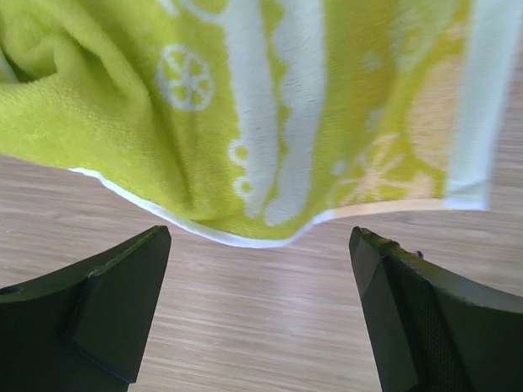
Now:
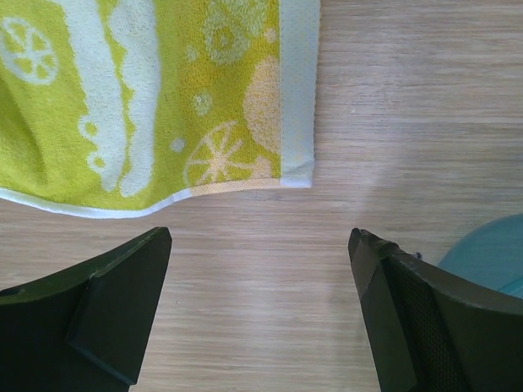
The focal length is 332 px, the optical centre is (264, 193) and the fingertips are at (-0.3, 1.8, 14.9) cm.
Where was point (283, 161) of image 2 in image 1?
[450, 179]
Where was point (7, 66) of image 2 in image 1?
[163, 95]
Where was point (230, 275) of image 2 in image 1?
[329, 297]
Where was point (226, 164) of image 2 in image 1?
[378, 182]
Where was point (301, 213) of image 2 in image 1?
[429, 239]
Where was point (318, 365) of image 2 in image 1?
out of view
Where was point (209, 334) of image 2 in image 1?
[292, 355]
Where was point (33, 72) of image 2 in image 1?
[188, 98]
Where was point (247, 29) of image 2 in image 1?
[437, 25]
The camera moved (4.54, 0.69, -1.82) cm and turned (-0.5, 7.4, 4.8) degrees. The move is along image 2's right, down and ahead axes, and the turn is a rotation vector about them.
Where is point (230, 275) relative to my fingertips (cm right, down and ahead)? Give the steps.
Match in image 1: (329, 297)
Lens distortion: small
Without the rotation = (329, 297) rotated by (0.5, -7.4, -4.8) degrees = (293, 288)
Shift in x = 293 - 230 = 63 px
Pixels from centre = 293 - 264 = 29 px
Depth = (focal length * move right - pixels from centre * move ahead) / shift = (332 * 4.54 - 29 * (-1.82)) / 63 = (1507.28 - (-52.78)) / 63 = 1560.06 / 63 = 24.8 cm
Right of the camera = (x - centre x) * depth / focal length = (230 - 264) * 24.8 / 332 = -2.5 cm
Down from the camera = (y - centre y) * depth / focal length = (275 - 193) * 24.8 / 332 = 6.1 cm
Offset = (right, down, depth) - fingertips = (-2.5, 6.1, 24.8) - (-0.3, 1.8, 14.9) = (-2.2, 4.3, 9.9) cm
Between the fingers? no
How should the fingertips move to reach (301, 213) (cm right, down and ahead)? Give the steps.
Match in image 1: (429, 239)
Lens distortion: small
Without the rotation = (429, 239) rotated by (0.5, -7.4, -4.8) degrees = (381, 222)
Shift in x = 381 - 301 = 80 px
Pixels from centre = 381 - 264 = 117 px
Depth = (focal length * move right - pixels from centre * move ahead) / shift = (332 * 4.54 - 117 * (-1.82)) / 80 = (1507.28 - (-212.94)) / 80 = 1720.22 / 80 = 21.5 cm
Right of the camera = (x - centre x) * depth / focal length = (301 - 264) * 21.5 / 332 = 2.4 cm
Down from the camera = (y - centre y) * depth / focal length = (213 - 193) * 21.5 / 332 = 1.3 cm
Offset = (right, down, depth) - fingertips = (2.4, 1.3, 21.5) - (-0.3, 1.8, 14.9) = (2.7, -0.5, 6.6) cm
Between the fingers? no
